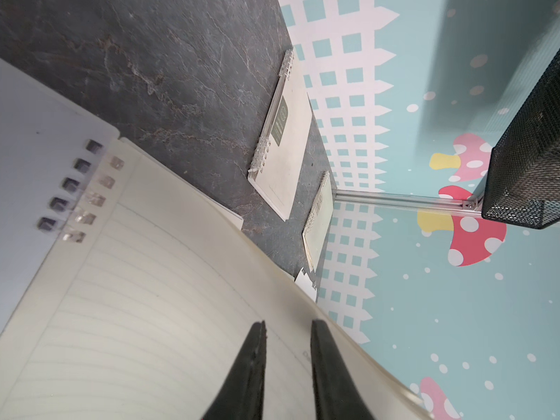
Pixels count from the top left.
Depth order question: does the spot at pixel 268,140 come after the spot at pixel 382,123 going away from the camera?
=> No
If you measured straight from the spot at pixel 481,346 to the spot at pixel 382,123 with a ruler, what would you get, in meters? Reply in plain English.
=> The spot at pixel 481,346 and the spot at pixel 382,123 are 0.597 m apart.
please estimate depth for the spot at pixel 545,186
I need it in meters. Reply in plain English.
=> The distance from the camera to the spot at pixel 545,186 is 0.308 m.
What is the depth value of the spot at pixel 116,397, in meters? Reply in plain English.
=> From the lens, the spot at pixel 116,397 is about 0.156 m away.
